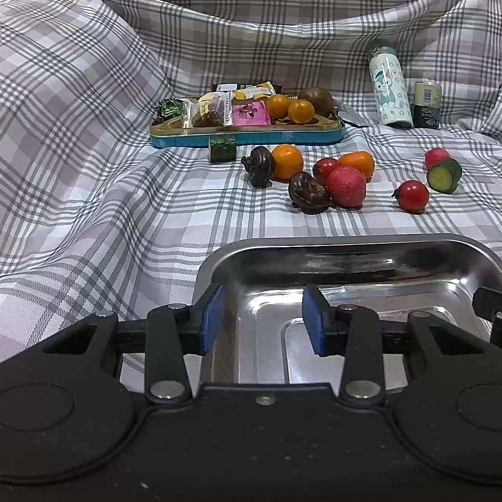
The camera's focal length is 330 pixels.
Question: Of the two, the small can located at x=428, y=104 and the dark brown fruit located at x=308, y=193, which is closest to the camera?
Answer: The dark brown fruit.

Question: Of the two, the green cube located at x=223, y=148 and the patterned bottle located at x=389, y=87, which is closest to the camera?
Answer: The green cube.

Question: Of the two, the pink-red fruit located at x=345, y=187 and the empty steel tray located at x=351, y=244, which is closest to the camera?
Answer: The empty steel tray.

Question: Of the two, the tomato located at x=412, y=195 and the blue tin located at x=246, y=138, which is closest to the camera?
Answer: The tomato.

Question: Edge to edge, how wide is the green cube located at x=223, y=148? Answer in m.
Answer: ~0.037 meters.

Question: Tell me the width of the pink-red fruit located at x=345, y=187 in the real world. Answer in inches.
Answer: ~1.6 inches.

